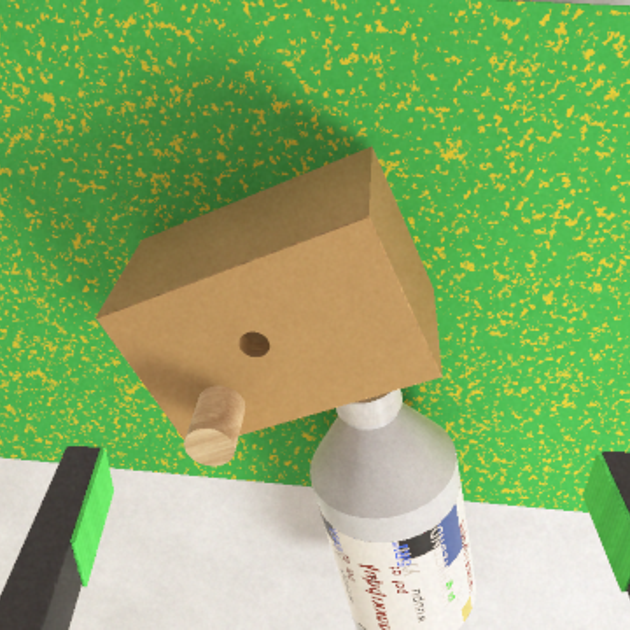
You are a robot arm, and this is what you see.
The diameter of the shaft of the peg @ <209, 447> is 19 mm.
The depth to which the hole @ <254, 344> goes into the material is 9 mm.
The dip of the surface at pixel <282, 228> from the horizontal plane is 90°.
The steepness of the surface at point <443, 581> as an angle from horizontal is 37°.
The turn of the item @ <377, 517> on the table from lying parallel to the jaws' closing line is 77°.
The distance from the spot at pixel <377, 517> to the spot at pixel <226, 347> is 104 mm.
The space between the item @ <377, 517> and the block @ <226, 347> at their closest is 9 mm.
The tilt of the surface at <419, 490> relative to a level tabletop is 47°.
